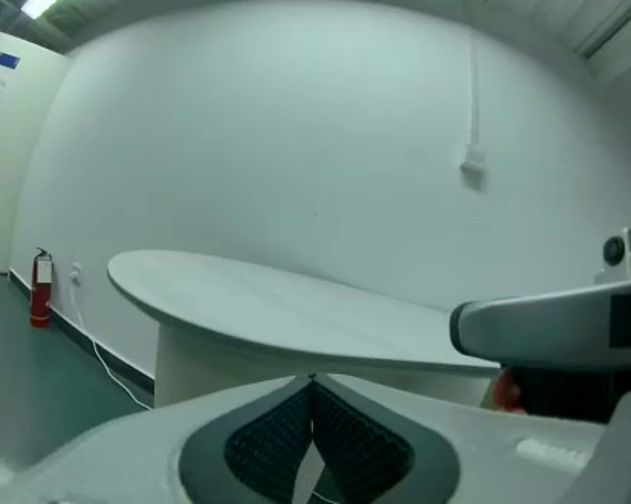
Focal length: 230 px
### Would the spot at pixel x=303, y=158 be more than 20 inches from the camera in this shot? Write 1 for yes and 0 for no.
1

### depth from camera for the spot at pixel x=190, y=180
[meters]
0.885 meters

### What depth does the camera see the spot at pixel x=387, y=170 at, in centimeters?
80.2 centimeters

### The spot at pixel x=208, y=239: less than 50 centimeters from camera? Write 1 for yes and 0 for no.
0

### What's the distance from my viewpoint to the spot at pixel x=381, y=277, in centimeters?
79.0 centimeters

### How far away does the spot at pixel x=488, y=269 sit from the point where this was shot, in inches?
29.6 inches

